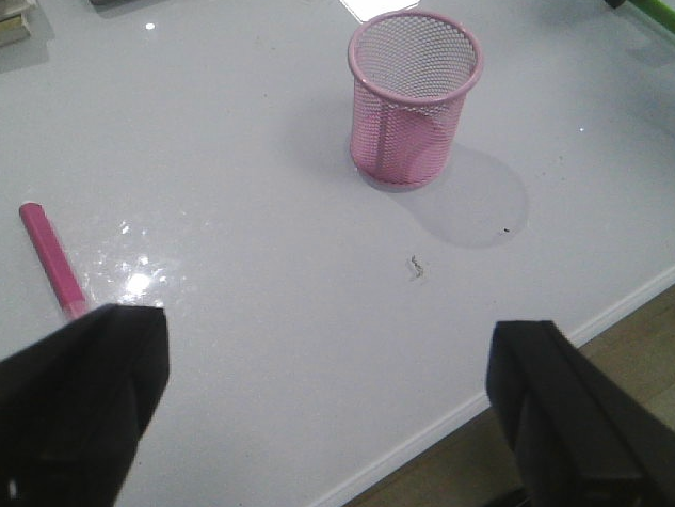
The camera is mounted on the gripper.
Work out how far the surface at (385, 153) is from the camera's viewpoint. No need to be exact. Don't use digits.
Three hundred seventy-nine millimetres.
What is the depth value of the surface at (128, 86)? No need to be exact. Don't use digits.
Four hundred fifty-eight millimetres.
What's the range from the camera to the surface at (553, 257)? No need to be exact. Don't use digits.
Three hundred eighty-two millimetres.
Say the depth of the surface at (569, 145). No need to be exact. Don't use digits.
Four hundred thirty-one millimetres.
distance from the surface at (569, 145) to the surface at (119, 156)? No need to be exact. Don't use digits.
Three hundred sixty-eight millimetres.
Please identify which of the surface at (119, 156) and the surface at (394, 25) is nearest the camera.
The surface at (394, 25).
What is the depth value of the surface at (381, 339)? No need to be exact. Don't use digits.
Three hundred fifty-two millimetres.
